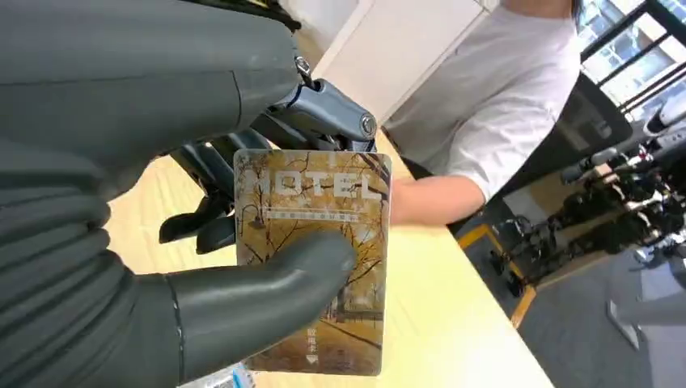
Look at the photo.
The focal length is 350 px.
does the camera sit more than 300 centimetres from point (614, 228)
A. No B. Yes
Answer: A
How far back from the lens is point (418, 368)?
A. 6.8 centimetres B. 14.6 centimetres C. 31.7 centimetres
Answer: C
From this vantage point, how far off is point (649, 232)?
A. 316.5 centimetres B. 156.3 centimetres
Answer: B
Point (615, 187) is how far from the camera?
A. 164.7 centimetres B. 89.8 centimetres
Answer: A
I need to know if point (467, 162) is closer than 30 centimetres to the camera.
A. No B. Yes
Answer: A
